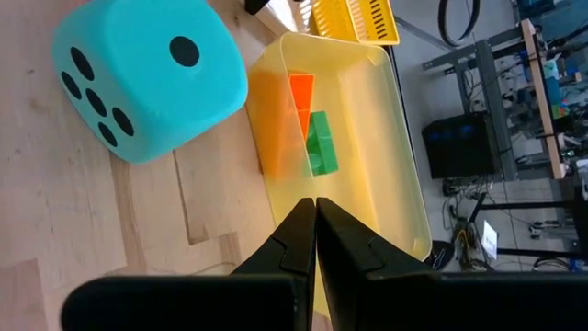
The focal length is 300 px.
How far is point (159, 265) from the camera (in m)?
0.213
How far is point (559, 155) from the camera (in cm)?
204.0
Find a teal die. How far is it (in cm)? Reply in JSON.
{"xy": [150, 67], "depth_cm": 14.7}
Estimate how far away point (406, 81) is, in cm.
245.7
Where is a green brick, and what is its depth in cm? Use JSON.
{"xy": [319, 141], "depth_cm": 30.2}
